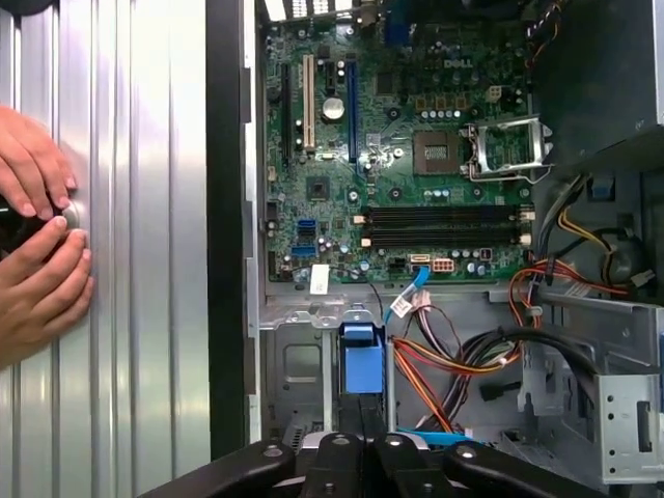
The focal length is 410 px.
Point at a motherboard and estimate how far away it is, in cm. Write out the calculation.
Position in the image: (375, 197)
Opposite edges: (398, 33), (398, 279)
Apparent size = 279 - 33 = 246 px
Real size ≈ 22.6 cm
Depth = focal length · real size / apparent size = 410 · 22.6 / 246 = 37.7 cm
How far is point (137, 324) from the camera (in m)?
0.400
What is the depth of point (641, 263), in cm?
37.4
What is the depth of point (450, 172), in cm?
37.6
